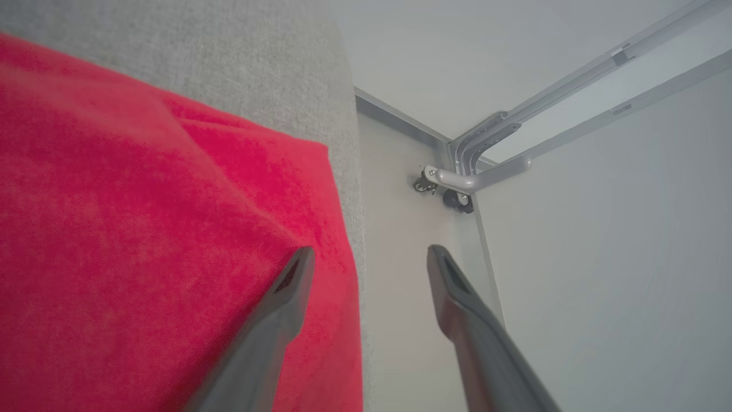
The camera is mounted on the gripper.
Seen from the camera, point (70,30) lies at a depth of 0.09 m.
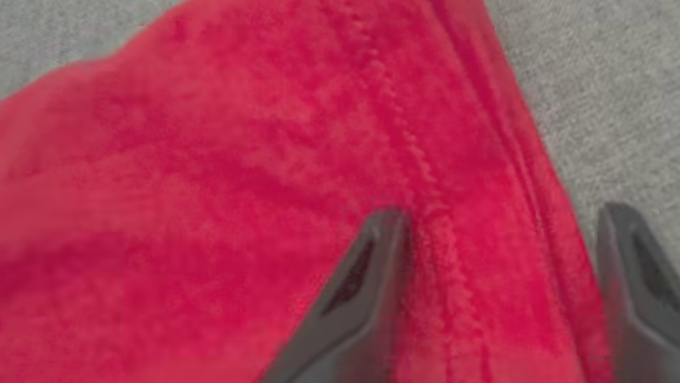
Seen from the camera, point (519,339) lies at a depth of 0.09 m.
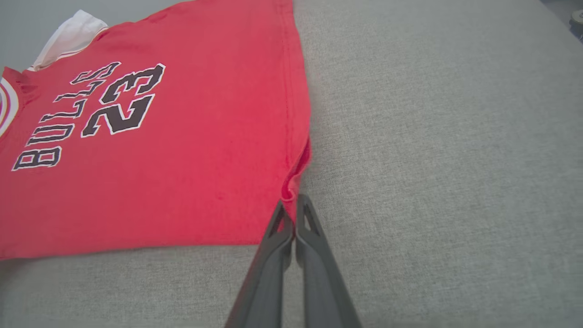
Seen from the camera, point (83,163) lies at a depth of 0.19 m.
